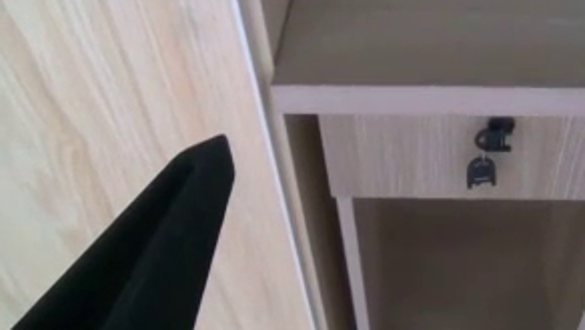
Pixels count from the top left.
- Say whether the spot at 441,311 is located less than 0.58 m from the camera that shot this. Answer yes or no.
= no
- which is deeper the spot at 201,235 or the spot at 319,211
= spot at 319,211
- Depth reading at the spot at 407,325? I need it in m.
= 0.966
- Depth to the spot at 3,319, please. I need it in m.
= 0.800
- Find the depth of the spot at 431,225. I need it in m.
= 1.074
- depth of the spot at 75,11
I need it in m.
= 0.472
